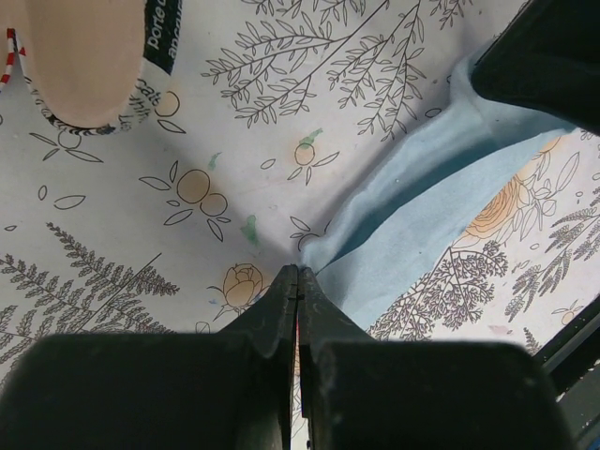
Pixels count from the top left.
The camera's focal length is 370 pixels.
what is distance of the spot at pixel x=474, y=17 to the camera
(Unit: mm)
Somewhere near 144 millimeters.
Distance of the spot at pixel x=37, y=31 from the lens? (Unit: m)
Approximately 0.102 meters.
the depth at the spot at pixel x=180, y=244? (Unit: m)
Its depth is about 0.137 meters.
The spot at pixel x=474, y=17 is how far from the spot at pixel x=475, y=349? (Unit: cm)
My estimate is 15.5 centimeters.
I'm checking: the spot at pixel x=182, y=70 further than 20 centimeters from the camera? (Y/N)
N
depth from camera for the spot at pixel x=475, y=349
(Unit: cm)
The spot at pixel x=475, y=349 sits about 3.4 centimeters away.
